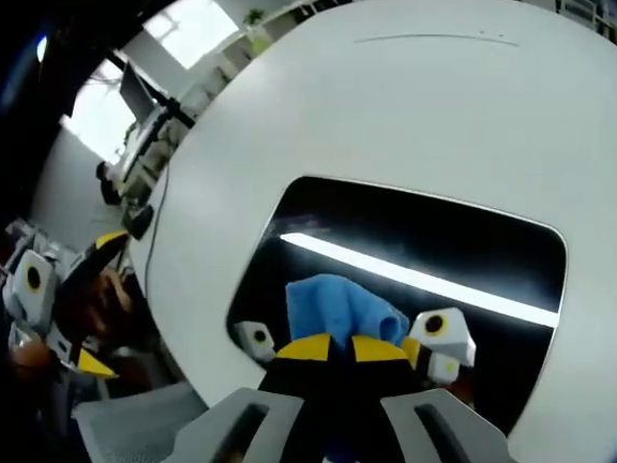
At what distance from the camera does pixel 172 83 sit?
9.973 ft

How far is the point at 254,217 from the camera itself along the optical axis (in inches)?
8.77

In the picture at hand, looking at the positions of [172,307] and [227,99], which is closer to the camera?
[172,307]

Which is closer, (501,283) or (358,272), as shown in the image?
(501,283)

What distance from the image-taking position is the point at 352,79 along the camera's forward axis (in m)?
0.246

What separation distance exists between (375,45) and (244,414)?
44.4cm

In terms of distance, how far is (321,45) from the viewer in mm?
376

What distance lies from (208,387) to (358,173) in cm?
24.9

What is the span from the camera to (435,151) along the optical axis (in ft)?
0.487

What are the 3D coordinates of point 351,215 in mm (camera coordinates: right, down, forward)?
(31, -11, 159)

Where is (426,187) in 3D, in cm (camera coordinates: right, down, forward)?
(8.3, -3.2, 14.2)

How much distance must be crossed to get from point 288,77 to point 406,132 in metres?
0.300

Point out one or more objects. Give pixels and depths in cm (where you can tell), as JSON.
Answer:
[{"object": "white counter", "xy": [459, 110], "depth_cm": 15.0}, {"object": "dark mirror", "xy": [426, 250]}]

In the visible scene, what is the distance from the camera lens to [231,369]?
0.166 meters

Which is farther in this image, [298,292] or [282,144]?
[282,144]

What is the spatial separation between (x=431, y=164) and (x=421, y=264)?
7.9cm

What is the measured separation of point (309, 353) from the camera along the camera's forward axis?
8.4cm

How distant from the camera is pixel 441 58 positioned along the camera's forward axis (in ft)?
0.615
